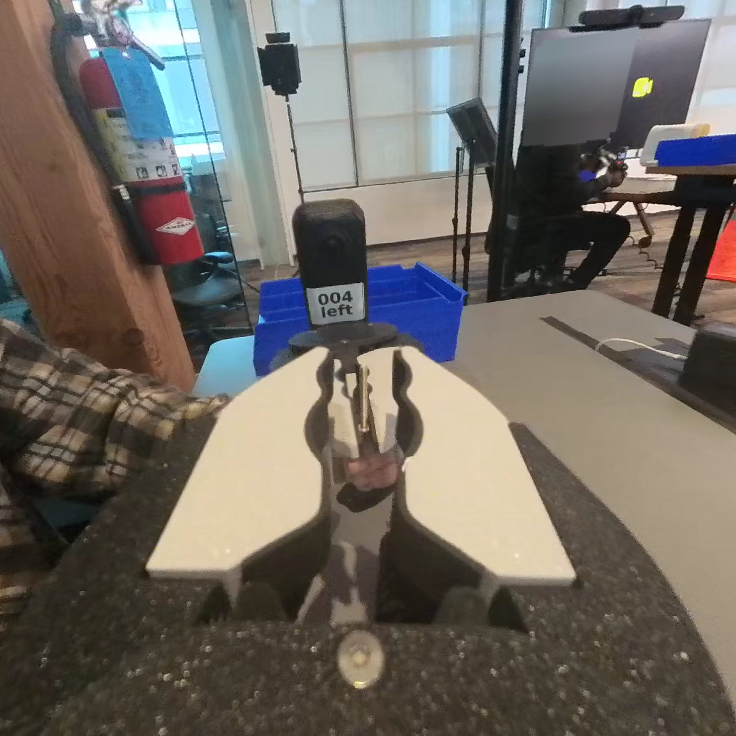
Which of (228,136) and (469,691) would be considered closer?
(469,691)

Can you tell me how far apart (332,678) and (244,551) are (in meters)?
0.025

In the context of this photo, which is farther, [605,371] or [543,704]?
[605,371]

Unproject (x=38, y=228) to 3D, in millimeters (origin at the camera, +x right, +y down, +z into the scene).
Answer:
(-517, -218, 628)

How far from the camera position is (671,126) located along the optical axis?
2.467 metres

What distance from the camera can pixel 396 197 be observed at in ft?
16.657

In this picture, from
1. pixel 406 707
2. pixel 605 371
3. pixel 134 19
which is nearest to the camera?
pixel 406 707

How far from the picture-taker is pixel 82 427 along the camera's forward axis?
378 millimetres

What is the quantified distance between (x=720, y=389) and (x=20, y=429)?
733mm

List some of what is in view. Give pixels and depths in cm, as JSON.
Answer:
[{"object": "small dark block", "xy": [728, 369], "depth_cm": 46.5}, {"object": "shaft", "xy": [364, 400], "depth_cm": 16.5}]

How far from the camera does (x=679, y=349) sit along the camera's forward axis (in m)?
0.566

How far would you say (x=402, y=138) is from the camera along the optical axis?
484.2 cm

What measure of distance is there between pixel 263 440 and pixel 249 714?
0.165ft

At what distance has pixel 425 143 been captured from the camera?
491.9 cm

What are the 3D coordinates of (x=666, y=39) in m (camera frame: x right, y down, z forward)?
(2.632, -2.903, 3.678)

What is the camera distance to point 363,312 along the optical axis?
291 mm

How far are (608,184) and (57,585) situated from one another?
2.802 metres

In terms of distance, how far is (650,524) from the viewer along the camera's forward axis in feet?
1.028
